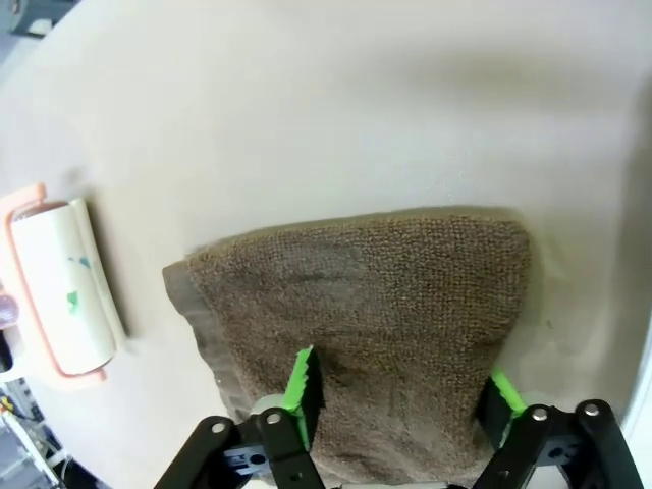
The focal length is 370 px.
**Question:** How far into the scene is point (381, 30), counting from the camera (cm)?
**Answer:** approximately 11.3 centimetres

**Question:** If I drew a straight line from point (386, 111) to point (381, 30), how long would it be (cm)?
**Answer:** approximately 3.0 centimetres

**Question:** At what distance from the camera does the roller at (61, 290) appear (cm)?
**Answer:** approximately 18.3 centimetres

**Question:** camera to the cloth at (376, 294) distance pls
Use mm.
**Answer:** approximately 125 millimetres

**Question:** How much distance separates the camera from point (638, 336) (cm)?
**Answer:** approximately 10.3 centimetres

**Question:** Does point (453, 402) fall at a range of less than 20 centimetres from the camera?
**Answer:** yes

